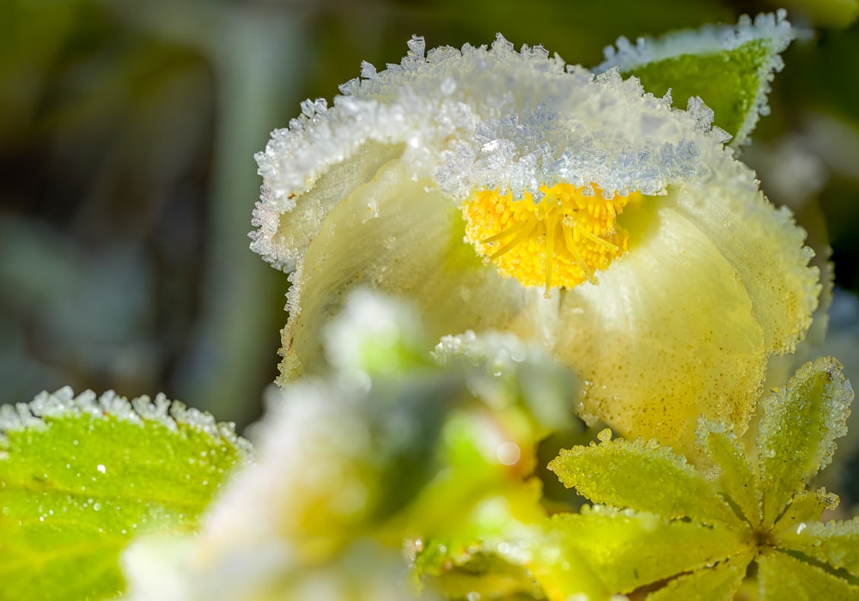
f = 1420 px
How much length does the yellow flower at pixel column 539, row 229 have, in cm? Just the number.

5

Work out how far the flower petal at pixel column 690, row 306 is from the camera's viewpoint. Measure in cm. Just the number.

13

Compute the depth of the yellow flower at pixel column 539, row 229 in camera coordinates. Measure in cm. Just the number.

13

